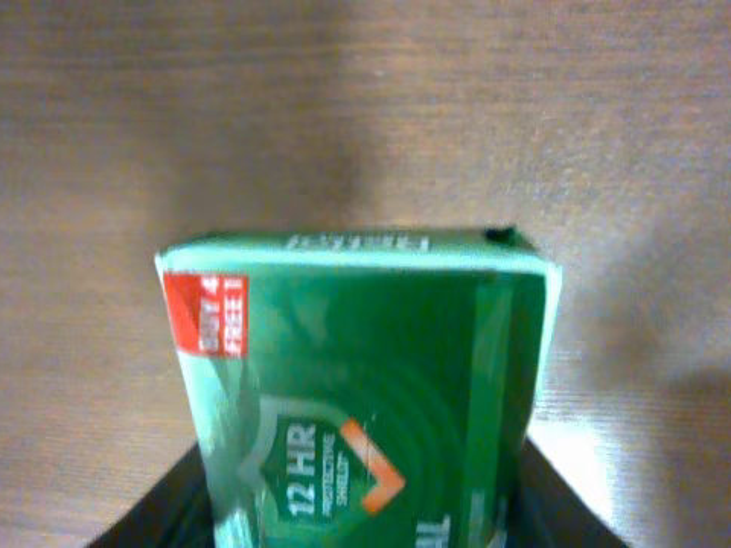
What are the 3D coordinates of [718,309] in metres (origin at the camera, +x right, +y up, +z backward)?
(0.107, -0.011, -0.156)

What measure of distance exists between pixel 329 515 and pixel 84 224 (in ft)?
0.44

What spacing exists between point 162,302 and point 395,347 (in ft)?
0.40

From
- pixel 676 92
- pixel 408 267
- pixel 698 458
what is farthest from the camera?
pixel 698 458

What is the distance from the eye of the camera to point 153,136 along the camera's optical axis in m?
0.15

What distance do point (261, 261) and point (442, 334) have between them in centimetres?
2.6

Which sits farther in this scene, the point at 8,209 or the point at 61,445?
the point at 61,445

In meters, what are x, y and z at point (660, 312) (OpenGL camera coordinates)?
(0.090, -0.012, -0.157)

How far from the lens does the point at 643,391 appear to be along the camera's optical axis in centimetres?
16.4

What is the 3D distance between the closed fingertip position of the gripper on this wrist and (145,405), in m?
0.11

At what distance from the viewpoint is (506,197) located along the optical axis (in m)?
0.15

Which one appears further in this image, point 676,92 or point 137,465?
point 137,465

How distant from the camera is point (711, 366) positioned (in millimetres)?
161

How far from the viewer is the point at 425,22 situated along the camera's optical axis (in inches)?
5.50

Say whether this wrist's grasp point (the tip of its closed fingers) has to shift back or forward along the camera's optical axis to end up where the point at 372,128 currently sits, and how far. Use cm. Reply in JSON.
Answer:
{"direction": "forward", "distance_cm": 5.3}

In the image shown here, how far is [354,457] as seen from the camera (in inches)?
2.70

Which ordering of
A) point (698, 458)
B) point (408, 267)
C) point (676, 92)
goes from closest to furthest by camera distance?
point (408, 267), point (676, 92), point (698, 458)

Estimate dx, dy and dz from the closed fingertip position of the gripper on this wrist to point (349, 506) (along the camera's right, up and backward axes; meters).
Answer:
(0.004, 0.002, 0.025)

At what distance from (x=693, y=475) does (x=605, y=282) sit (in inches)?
2.97

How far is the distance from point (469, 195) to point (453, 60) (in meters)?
0.04

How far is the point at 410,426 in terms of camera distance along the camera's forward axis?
0.222 ft

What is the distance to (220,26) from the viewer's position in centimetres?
14.2

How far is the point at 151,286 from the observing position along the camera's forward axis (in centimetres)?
16.3

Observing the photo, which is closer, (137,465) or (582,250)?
(582,250)

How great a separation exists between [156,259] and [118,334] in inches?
1.26

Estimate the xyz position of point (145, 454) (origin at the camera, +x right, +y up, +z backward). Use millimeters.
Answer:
(-83, -68, -179)

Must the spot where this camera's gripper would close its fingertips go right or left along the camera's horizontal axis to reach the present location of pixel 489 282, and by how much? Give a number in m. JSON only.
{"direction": "right", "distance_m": 0.022}
